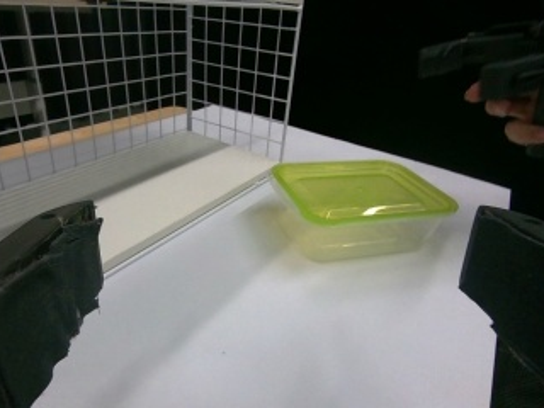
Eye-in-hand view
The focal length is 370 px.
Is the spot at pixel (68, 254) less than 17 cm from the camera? Yes.
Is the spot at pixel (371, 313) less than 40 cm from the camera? Yes.
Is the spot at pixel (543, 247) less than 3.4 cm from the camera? No.
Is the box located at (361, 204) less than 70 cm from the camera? Yes.
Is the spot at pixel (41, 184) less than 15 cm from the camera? No.
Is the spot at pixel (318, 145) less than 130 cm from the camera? Yes.
